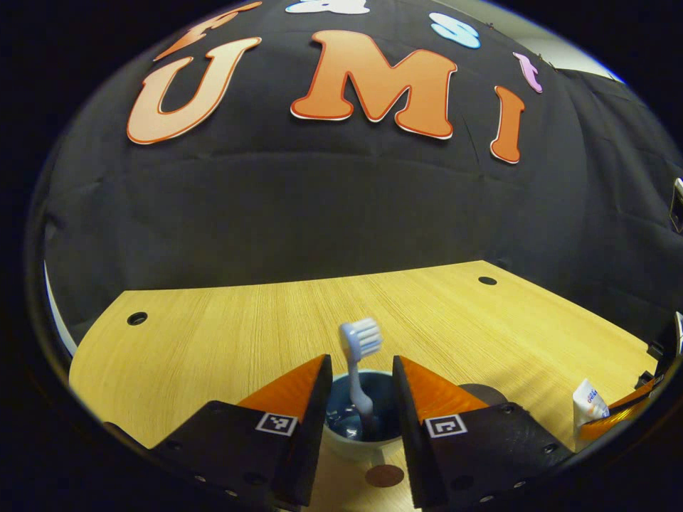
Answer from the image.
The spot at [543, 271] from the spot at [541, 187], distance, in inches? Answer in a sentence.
The actual distance between the spot at [543, 271] and the spot at [541, 187] is close to 21 in.
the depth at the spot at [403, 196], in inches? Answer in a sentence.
The distance between the lens and the spot at [403, 196] is 21 in.
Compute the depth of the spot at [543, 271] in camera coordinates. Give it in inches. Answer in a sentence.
The spot at [543, 271] appears at a camera distance of 34 in.
